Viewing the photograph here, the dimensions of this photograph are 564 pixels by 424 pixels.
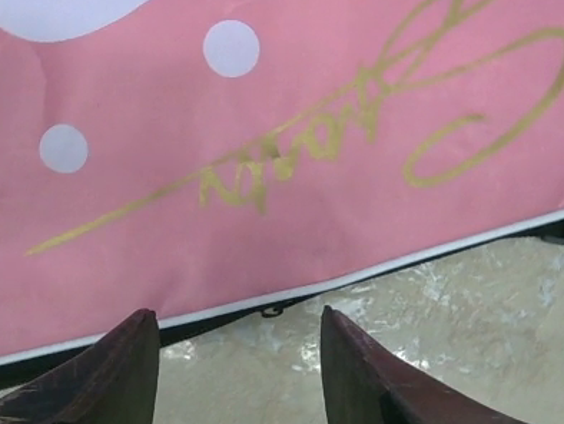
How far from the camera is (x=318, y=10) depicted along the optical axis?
0.637 feet

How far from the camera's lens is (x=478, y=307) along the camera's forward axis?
0.725ft

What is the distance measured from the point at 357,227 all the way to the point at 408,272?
0.036 metres

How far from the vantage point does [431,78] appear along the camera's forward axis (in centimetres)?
19.8

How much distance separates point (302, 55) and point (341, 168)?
0.131ft

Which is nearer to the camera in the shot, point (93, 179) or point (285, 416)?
point (93, 179)

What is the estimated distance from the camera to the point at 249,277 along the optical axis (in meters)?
0.193

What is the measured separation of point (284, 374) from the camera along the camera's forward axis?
8.54 inches

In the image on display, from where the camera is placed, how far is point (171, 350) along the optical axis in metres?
0.209

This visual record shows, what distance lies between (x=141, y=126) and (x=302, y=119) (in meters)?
0.055

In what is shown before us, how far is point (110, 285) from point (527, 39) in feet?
0.537

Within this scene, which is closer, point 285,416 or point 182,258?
point 182,258

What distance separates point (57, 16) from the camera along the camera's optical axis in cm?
18.6

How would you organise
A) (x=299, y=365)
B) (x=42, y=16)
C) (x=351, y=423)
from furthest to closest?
(x=299, y=365) > (x=42, y=16) > (x=351, y=423)

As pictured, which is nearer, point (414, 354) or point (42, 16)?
point (42, 16)

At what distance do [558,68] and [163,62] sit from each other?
0.437ft

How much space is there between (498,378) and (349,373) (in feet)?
0.468

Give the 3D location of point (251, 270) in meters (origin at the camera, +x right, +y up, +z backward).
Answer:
(-0.011, -0.020, -0.193)

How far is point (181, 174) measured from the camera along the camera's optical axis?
0.191 meters

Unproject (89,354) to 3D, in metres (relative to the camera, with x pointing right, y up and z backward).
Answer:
(-0.037, -0.027, -0.103)

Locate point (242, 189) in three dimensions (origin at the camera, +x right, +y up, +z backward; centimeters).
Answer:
(-1.4, 0.7, -19.4)

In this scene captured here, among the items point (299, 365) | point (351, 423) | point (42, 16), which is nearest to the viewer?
point (351, 423)

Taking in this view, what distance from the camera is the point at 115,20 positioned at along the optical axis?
187 mm
